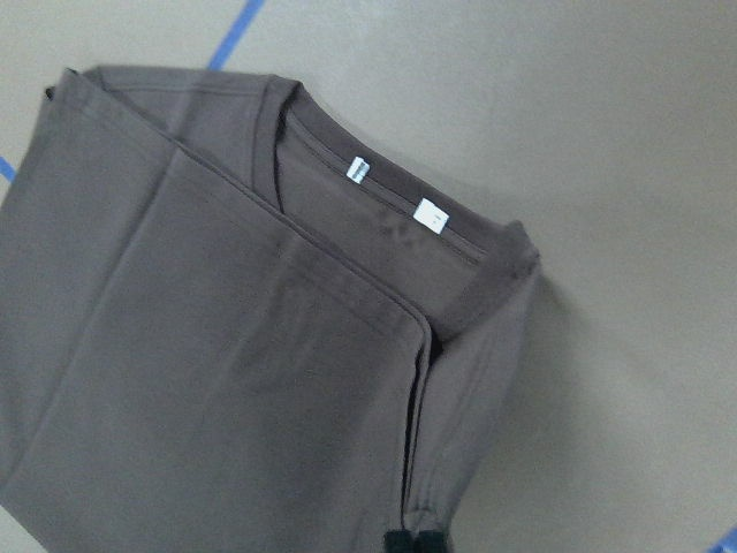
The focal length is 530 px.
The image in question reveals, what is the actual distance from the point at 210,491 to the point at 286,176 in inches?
8.44

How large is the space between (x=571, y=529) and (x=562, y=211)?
0.174 metres

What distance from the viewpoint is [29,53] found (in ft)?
1.271

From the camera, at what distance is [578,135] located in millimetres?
284

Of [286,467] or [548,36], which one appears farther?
[286,467]

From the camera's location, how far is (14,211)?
398 mm

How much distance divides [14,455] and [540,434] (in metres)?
0.386

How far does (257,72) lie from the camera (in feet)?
1.094

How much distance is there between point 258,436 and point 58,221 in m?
0.214

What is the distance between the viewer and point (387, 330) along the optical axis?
317mm

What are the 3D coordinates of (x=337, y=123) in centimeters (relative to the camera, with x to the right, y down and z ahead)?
(-1.9, -9.1, 32.0)

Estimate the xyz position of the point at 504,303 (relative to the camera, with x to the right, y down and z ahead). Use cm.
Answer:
(7.5, 1.6, 29.6)

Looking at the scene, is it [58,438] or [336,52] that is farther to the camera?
[58,438]

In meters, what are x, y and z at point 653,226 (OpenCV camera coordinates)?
(0.146, -0.025, 0.275)

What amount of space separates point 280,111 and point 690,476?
12.06 inches

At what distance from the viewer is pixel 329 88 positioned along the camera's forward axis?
0.321m

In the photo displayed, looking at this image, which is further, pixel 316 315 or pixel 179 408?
pixel 179 408

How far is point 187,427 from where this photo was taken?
1.183 feet

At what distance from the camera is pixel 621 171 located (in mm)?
278

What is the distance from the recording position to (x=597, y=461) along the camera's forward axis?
287mm

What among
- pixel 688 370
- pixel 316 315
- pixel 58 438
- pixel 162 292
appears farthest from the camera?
pixel 58 438

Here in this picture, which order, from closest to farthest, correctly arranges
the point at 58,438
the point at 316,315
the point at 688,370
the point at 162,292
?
the point at 688,370 < the point at 316,315 < the point at 162,292 < the point at 58,438

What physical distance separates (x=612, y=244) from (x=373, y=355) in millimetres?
147
